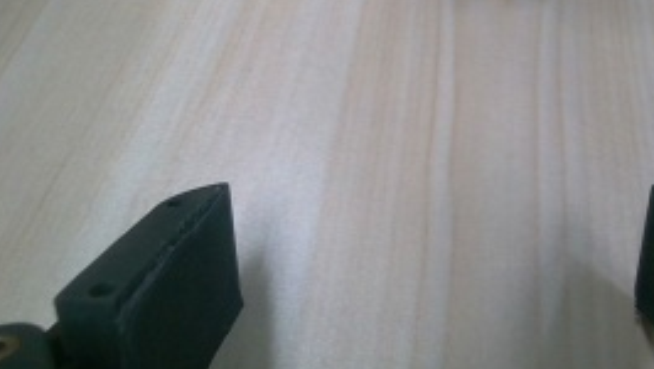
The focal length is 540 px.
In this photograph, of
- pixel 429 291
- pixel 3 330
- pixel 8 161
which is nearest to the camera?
pixel 3 330

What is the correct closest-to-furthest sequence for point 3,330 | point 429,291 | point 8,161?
point 3,330, point 429,291, point 8,161

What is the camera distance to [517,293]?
0.101m

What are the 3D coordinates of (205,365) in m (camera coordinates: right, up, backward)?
(-0.017, -0.026, -0.079)

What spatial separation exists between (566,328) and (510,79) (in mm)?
61

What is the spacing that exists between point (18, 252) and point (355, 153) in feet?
0.232

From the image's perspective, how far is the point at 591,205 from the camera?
10.8cm

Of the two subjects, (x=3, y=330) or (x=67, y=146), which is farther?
(x=67, y=146)

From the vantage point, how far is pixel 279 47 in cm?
13.6

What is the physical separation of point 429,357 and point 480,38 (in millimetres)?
82

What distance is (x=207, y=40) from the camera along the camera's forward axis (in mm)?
139

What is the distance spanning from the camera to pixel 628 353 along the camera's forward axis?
93 millimetres

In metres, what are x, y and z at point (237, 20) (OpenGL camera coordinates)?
(-0.023, 0.042, -0.141)

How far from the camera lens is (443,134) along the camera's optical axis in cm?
12.0

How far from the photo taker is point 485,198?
0.365 feet

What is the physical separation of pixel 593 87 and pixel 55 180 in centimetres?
12.5

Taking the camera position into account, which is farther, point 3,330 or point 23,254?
point 23,254

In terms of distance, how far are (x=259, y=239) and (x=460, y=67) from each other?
0.211ft

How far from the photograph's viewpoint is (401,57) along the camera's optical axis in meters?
0.132

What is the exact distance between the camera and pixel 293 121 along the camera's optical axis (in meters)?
0.124

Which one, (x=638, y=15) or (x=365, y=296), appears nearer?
(x=365, y=296)

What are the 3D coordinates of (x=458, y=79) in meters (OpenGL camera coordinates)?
(0.032, 0.025, -0.127)

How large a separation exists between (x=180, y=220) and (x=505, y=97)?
82 mm
